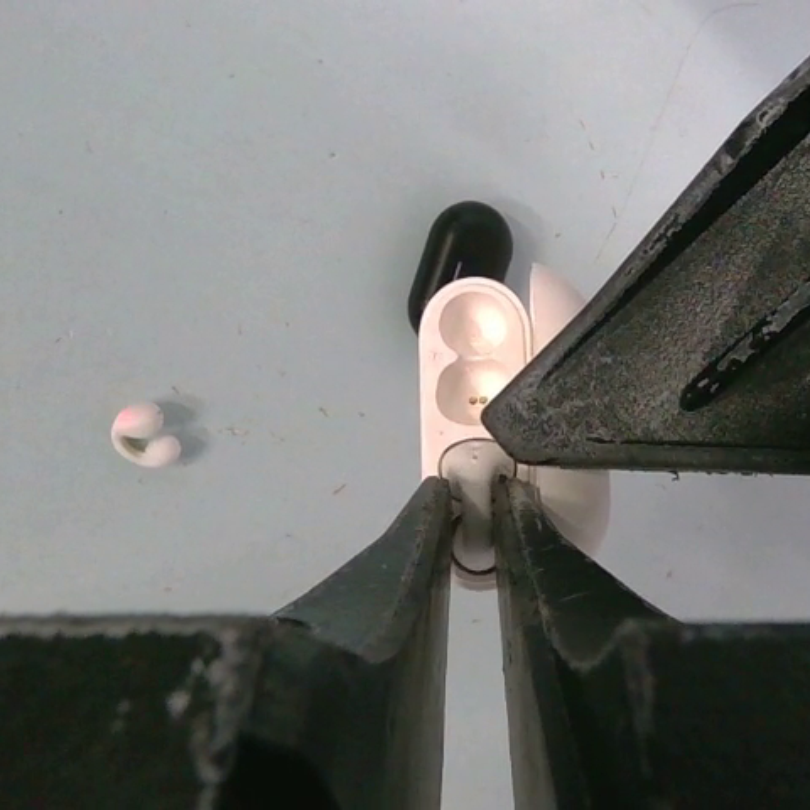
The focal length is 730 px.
<question>How far do I shift left or right to line up with the tiny white earbud at (149, 448)? Reply in plain English.</question>
<answer>The off-center distance of the tiny white earbud at (149, 448) from the gripper centerline is 132 mm to the left.</answer>
<question>How far do I shift left or right to line up with the white oval charging case at (481, 336)? Reply in plain English.</question>
<answer>The off-center distance of the white oval charging case at (481, 336) from the gripper centerline is 2 mm to the right.</answer>
<question>In the direction the fingers point, how far is the tiny white earbud at (149, 448) ahead of the jaws? Reply in plain English.</question>
<answer>The approach-axis offset between the TCP and the tiny white earbud at (149, 448) is 92 mm.</answer>
